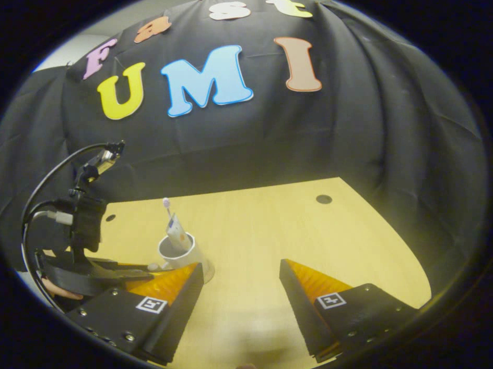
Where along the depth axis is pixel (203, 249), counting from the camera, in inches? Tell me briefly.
From where the picture was taken, pixel (203, 249) is about 14.6 in away.
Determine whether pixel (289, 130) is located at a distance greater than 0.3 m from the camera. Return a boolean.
True
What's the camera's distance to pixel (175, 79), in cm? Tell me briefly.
Looking through the camera, pixel (175, 79) is about 51.7 cm away.
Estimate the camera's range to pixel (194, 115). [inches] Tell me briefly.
Pixel (194, 115) has a depth from the camera of 23.0 in.
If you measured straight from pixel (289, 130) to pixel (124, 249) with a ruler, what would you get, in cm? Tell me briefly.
The direct distance between pixel (289, 130) and pixel (124, 249) works out to 72.6 cm.
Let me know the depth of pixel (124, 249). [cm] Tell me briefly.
The camera sees pixel (124, 249) at a depth of 36.2 cm.
